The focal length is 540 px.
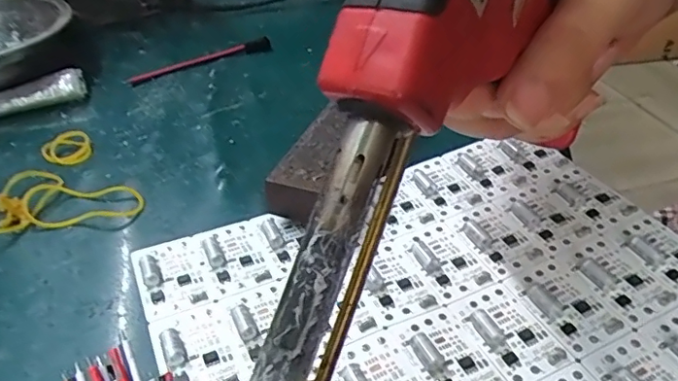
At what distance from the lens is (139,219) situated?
24.6 cm

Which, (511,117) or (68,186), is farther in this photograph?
(68,186)

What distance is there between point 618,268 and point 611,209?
3.5 centimetres

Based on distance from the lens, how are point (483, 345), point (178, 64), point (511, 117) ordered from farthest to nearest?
point (178, 64)
point (483, 345)
point (511, 117)

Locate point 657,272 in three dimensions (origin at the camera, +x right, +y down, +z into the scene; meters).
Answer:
(0.121, 0.031, 0.207)

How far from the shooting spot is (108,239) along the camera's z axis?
0.238 meters

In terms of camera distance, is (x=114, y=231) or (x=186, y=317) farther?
(x=114, y=231)

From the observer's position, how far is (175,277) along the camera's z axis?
21.4 centimetres

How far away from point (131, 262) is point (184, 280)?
2.7 centimetres

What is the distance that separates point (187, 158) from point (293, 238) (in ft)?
0.284

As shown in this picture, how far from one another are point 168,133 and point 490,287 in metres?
0.194

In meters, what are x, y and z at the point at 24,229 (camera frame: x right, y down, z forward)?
(-0.139, 0.017, 0.241)

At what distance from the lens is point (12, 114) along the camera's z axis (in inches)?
12.55

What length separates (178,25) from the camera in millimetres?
430

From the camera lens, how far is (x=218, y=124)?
307 mm

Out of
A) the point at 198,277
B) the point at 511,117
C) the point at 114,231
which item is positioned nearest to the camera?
the point at 511,117

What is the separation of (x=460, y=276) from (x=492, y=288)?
0.042 feet

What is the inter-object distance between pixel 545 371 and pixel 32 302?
0.190 meters

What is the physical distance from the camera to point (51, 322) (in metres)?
0.202

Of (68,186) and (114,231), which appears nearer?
(114,231)

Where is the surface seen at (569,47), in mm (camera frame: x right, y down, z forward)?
(69, -43, 163)

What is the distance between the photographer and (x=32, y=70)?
328 millimetres

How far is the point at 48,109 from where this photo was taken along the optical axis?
0.324 m
